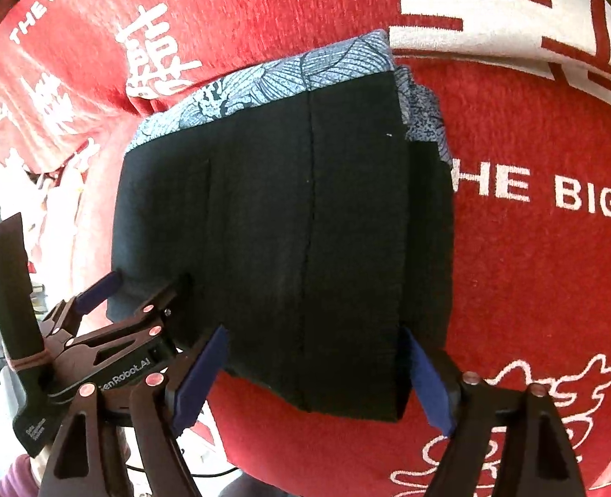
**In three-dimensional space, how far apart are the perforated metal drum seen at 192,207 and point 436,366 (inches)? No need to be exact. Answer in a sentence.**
There isn't a perforated metal drum in this view.

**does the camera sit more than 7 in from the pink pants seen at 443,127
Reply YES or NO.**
I can't find the pink pants in this picture.

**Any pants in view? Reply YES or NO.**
YES

